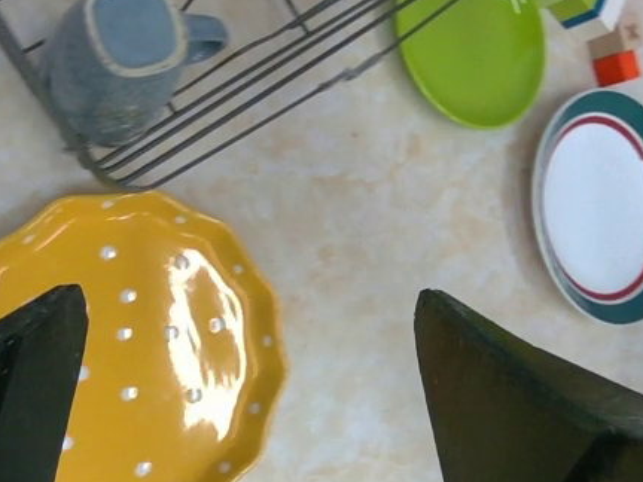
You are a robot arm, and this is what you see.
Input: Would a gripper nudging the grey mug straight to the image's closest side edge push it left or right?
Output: left
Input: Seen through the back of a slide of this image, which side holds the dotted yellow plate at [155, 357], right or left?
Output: right
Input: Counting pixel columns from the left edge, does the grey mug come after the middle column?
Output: no
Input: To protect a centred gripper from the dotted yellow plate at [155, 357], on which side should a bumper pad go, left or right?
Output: left
